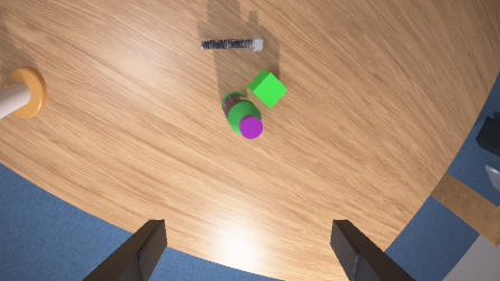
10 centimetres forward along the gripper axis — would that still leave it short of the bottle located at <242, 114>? yes
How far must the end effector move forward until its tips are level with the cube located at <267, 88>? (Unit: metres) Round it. 0.30 metres ahead.
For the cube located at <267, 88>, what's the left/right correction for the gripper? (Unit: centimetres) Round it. Roughly 3 centimetres right.
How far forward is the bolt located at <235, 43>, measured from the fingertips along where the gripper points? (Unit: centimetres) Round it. 30 centimetres from the fingertips.
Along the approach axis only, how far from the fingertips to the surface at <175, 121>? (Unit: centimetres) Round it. Close to 32 centimetres.
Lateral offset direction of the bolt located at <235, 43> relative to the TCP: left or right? Pretty sure it's left.
